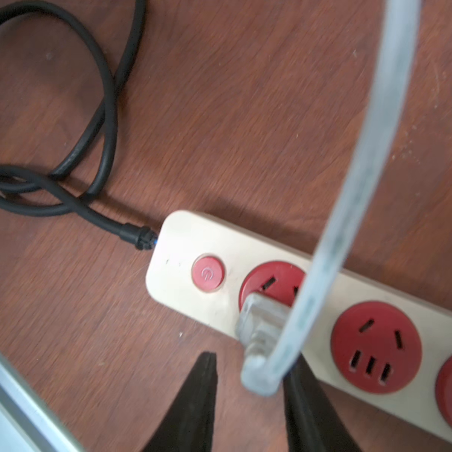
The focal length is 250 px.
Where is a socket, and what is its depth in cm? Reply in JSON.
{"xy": [272, 279], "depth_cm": 11.7}
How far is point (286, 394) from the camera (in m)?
0.081
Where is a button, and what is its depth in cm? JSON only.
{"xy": [209, 272], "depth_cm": 12.4}
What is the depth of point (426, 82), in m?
0.147
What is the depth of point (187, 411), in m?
0.065
